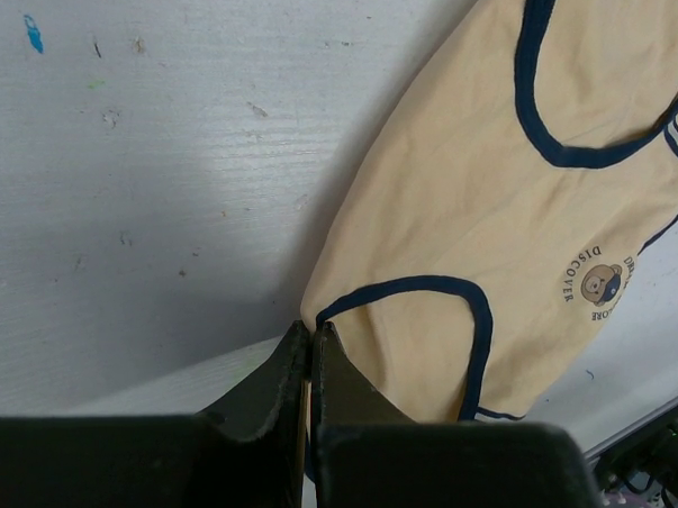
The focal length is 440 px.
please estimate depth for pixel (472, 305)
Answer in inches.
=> 7.6
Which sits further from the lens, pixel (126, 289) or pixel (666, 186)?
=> pixel (666, 186)
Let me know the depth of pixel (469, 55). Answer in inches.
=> 5.2
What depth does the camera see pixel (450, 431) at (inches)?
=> 1.3
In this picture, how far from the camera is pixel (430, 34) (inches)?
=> 4.9
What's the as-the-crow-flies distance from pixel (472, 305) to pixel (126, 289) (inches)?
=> 5.5
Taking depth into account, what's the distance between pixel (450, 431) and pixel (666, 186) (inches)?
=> 10.1
